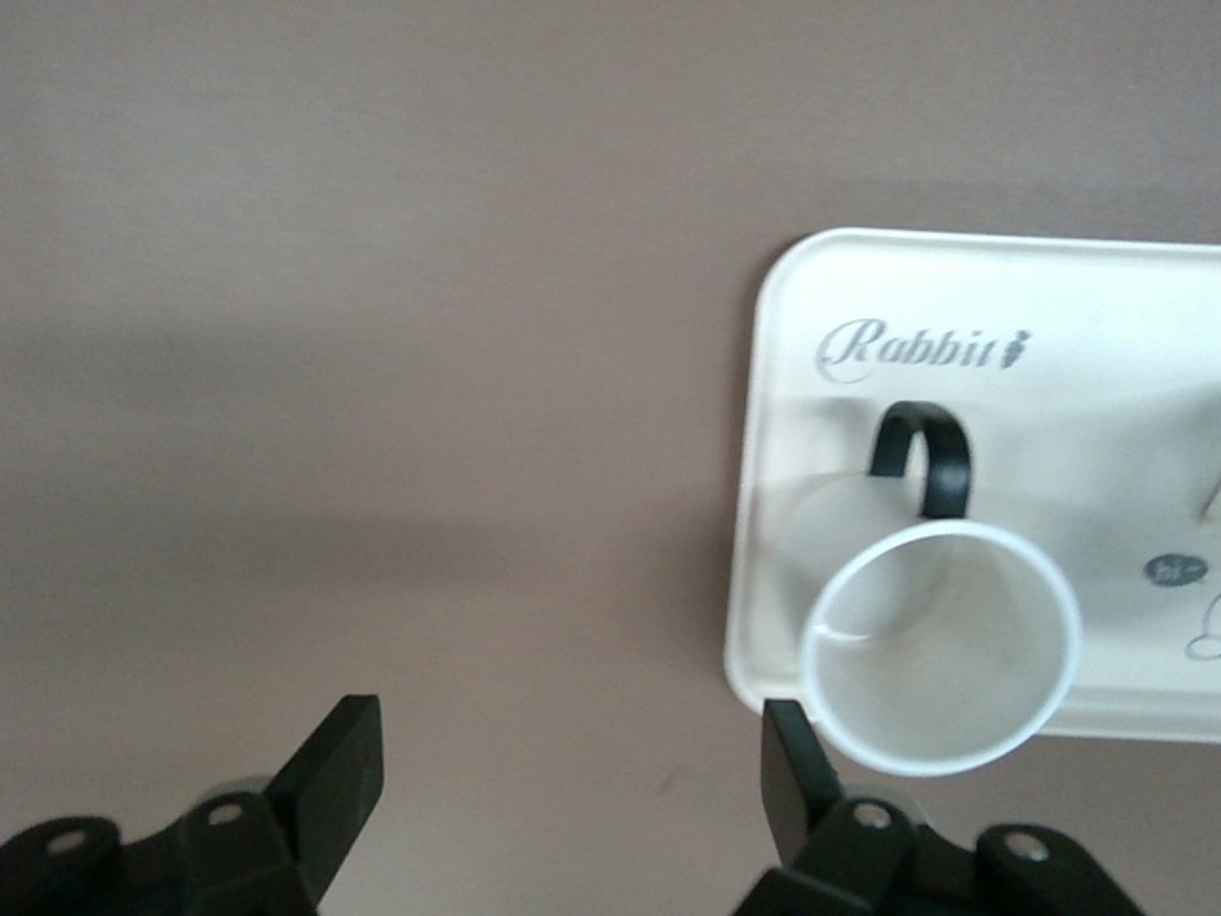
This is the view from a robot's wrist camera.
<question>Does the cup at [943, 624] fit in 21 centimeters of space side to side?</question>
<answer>yes</answer>
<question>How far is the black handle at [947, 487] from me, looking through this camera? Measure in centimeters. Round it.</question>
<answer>~25 centimeters</answer>
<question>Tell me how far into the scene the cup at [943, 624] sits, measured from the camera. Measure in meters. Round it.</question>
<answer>~0.33 meters</answer>
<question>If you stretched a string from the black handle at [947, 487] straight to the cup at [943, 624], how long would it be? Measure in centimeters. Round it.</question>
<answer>~11 centimeters</answer>
